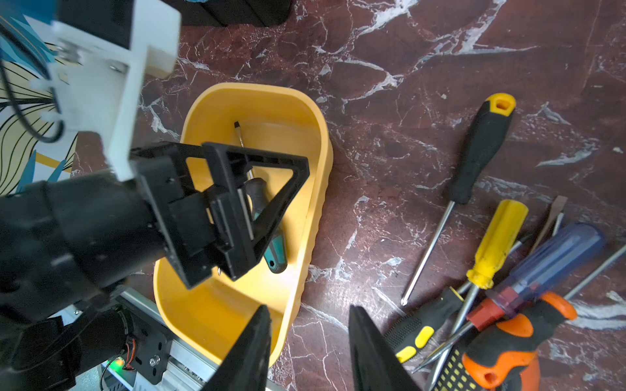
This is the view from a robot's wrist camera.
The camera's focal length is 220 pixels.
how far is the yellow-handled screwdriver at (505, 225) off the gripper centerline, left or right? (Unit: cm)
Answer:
15.3cm right.
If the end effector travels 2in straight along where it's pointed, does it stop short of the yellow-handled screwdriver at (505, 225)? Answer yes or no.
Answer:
Yes.
